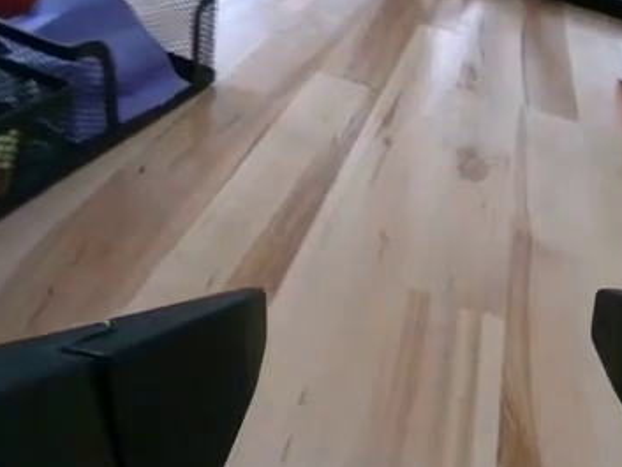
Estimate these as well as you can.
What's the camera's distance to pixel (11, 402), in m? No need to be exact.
0.05 m.
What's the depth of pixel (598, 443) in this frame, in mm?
189 mm.
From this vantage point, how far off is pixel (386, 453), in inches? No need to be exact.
7 in.
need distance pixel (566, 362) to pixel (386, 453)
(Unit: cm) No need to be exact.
9 cm.
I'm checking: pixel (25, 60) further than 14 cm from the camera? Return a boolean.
True
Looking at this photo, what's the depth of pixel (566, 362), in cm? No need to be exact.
22 cm.
